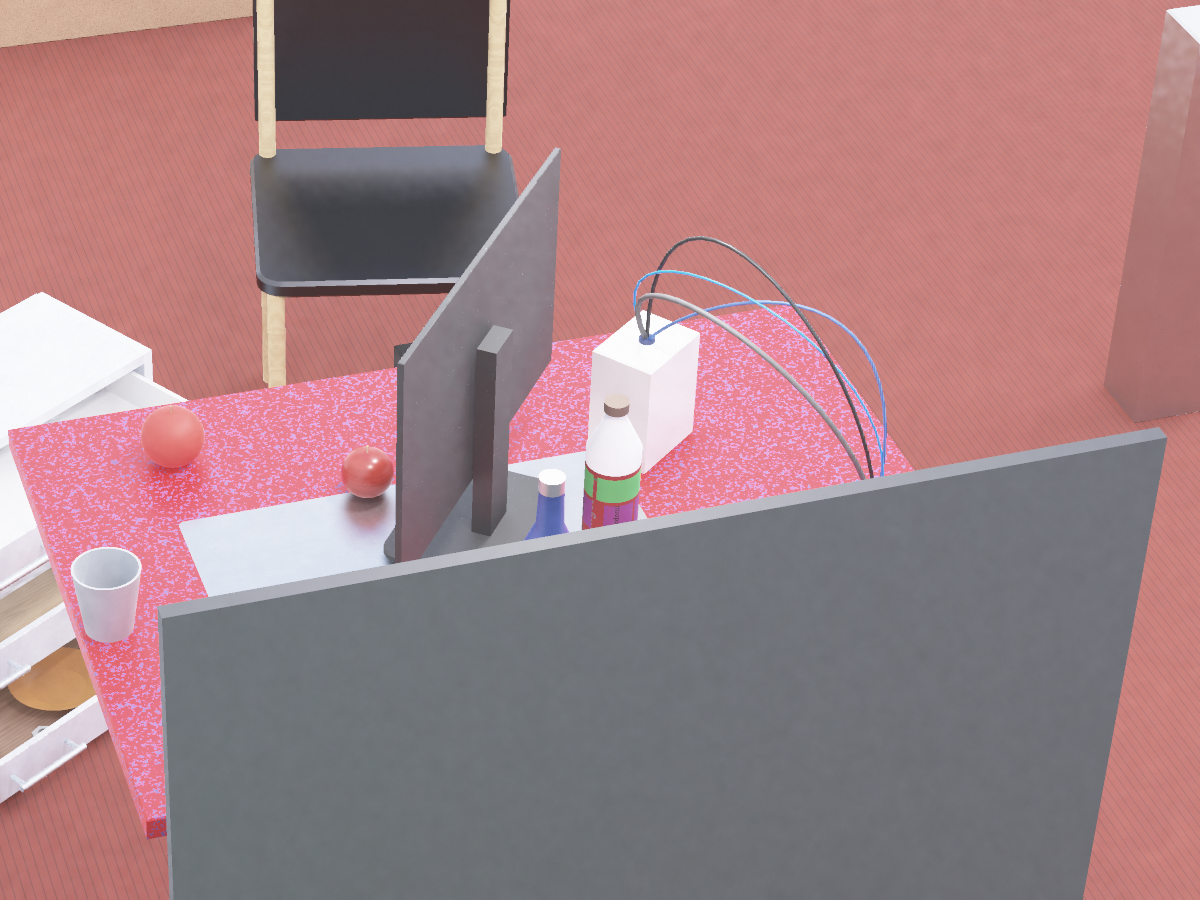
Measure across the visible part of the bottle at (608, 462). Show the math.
Actual size ≈ 6.6 cm
Endpoints: (585, 461), (640, 464)
Size in pixels = √((640 - 585)² + (464 - 461)²) = 55 px
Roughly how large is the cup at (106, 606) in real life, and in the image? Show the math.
Actual size ≈ 11.1 cm
Endpoints: (106, 547), (106, 642)
Size in pixels = 642 - 547 = 95 px
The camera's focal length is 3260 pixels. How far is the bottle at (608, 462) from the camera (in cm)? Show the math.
Depth = focal length × actual size / size in pixels = 3260 × 6.6 / 55 = 391.2 cm
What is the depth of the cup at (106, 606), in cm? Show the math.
Depth = focal length × actual size / size in pixels = 3260 × 11.1 / 95 = 380.9 cm
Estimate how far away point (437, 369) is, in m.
3.700
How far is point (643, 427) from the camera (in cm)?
406.9
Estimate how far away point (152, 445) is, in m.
4.036
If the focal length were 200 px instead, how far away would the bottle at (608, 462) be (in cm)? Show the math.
Depth = focal length × actual size / size in pixels = 200 × 6.6 / 55 = 24.0 cm
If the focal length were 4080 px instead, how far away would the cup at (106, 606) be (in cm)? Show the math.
Depth = focal length × actual size / size in pixels = 4080 × 11.1 / 95 = 476.7 cm
